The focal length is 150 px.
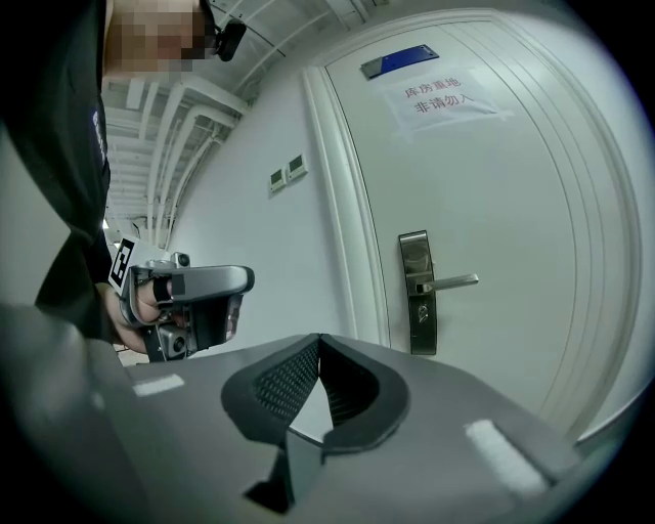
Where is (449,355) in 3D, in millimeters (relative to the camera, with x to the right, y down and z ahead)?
(333, 260, 315)

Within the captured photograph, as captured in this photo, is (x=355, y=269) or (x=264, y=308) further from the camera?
(x=264, y=308)

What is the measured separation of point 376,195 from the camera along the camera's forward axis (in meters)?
0.41

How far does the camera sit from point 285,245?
0.59 metres

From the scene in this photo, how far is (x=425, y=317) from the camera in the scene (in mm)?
347

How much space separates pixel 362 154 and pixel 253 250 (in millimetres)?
619

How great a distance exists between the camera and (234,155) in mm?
817

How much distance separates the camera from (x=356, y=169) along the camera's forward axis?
1.391ft

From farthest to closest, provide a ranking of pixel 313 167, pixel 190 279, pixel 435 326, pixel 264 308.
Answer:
pixel 264 308 > pixel 313 167 > pixel 435 326 > pixel 190 279

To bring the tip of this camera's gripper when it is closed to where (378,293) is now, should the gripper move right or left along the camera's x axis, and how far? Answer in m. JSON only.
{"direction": "right", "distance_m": 0.149}

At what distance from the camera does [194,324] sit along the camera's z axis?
0.13 m

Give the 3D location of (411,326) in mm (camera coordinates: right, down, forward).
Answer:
(228, 180, 367)

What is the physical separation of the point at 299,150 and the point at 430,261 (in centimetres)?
59.7

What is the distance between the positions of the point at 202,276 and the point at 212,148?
1.72 m

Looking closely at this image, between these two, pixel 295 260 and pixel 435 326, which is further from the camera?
pixel 295 260

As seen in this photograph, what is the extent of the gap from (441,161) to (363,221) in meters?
0.27

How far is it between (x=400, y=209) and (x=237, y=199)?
839 millimetres

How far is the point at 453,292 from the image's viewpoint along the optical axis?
31.6cm

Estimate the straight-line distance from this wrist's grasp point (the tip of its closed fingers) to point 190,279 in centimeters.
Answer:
11.8

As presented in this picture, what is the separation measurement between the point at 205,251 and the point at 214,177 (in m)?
0.61

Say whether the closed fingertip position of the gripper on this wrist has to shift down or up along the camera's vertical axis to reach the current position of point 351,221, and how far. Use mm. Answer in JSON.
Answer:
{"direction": "up", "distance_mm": 163}

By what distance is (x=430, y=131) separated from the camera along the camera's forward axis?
0.30 metres

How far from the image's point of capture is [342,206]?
1.433 ft

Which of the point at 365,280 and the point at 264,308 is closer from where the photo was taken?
the point at 365,280

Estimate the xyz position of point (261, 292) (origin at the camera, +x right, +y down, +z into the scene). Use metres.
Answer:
(-0.309, 0.151, 0.687)

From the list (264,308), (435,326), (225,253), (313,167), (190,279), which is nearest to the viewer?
(190,279)

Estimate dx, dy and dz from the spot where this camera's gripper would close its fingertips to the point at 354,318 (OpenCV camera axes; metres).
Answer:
(0.087, 0.119, 0.326)
